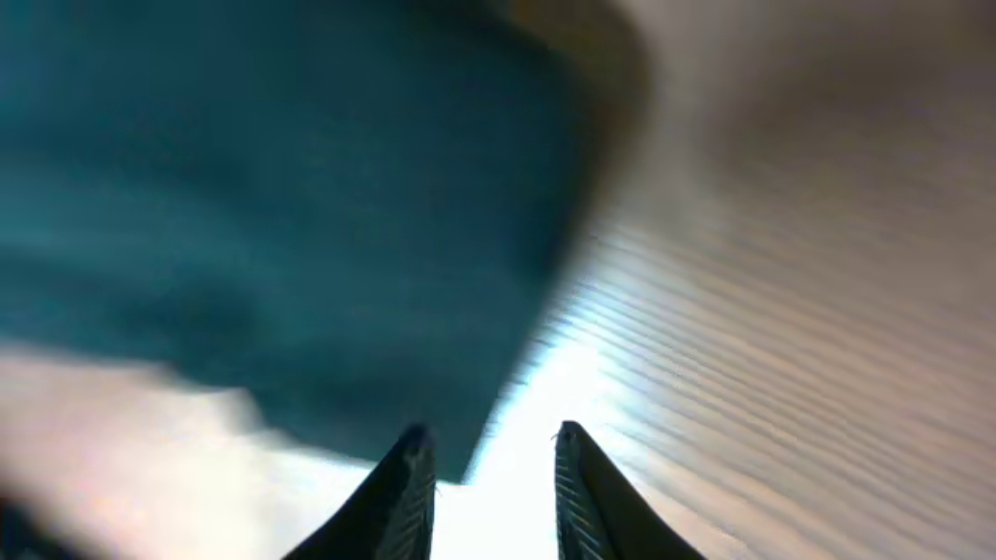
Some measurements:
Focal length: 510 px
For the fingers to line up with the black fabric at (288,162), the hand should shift 0.08 m left.
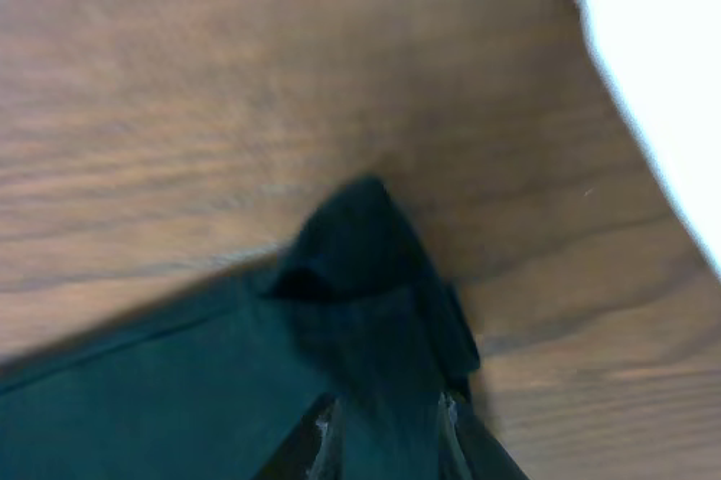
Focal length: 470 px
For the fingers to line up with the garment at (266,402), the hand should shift 0.04 m left.
